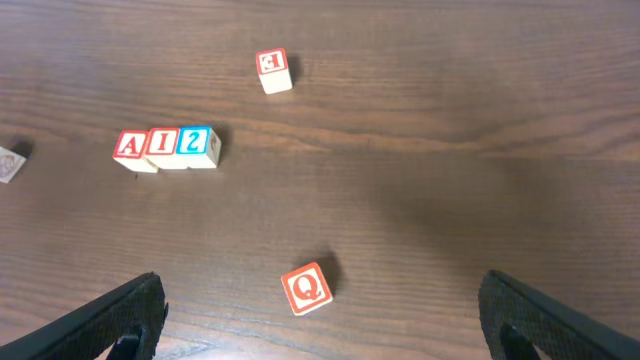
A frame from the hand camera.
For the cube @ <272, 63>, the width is 2.9 cm.
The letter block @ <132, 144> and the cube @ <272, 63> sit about 15.5 cm from each other.
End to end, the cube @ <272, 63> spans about 4.1 cm.
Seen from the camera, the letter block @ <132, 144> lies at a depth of 30.4 cm.
